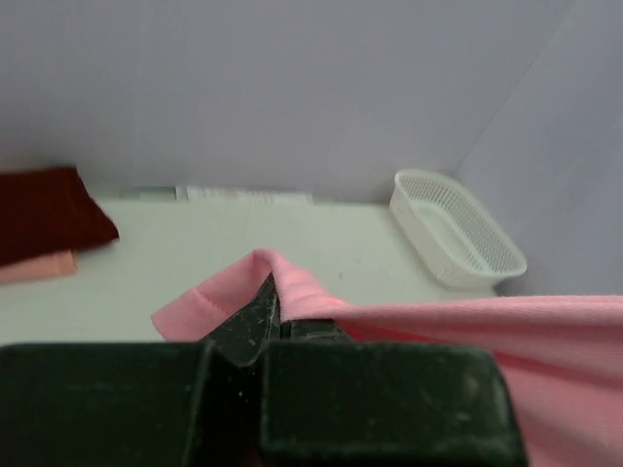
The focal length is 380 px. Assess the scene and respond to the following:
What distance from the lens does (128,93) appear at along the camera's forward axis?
2.088ft

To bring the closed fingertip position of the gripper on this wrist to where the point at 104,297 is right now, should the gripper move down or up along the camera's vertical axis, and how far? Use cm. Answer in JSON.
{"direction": "down", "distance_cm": 7.0}

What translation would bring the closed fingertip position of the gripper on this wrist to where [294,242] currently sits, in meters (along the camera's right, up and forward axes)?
(-0.014, 0.006, 0.605)

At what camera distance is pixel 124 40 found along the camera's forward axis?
0.573m

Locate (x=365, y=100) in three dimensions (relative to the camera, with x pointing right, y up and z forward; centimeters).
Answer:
(12.9, 28.8, 80.3)

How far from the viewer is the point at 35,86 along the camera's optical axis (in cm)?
57.9

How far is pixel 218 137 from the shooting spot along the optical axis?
76.1cm

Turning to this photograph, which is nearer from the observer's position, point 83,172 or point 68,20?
point 68,20

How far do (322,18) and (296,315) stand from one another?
2.216ft

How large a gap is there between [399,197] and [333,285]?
1.101ft

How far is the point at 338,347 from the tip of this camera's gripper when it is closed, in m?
0.115

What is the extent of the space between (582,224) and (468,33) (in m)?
0.454

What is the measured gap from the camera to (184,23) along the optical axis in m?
0.584

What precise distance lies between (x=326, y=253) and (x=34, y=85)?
560 millimetres

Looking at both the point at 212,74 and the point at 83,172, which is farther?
the point at 83,172

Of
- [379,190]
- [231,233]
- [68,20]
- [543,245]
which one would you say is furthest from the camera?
[379,190]

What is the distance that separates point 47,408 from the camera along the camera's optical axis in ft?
0.103

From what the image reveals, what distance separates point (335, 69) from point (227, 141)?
0.254m

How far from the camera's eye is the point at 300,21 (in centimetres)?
63.9

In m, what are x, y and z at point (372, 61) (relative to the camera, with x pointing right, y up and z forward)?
(0.132, 0.341, 0.738)

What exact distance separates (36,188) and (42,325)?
0.679 ft

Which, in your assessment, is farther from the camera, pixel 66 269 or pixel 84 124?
pixel 84 124

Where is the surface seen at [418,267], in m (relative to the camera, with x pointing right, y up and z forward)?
(0.247, -0.065, 0.828)

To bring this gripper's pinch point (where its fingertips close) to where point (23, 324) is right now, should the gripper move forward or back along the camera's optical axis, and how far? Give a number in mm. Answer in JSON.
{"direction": "forward", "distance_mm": 340}

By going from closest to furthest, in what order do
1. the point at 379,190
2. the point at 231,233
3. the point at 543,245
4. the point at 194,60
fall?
the point at 194,60 → the point at 231,233 → the point at 543,245 → the point at 379,190

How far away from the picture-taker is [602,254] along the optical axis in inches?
29.54

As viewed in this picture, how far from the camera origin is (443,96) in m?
0.859
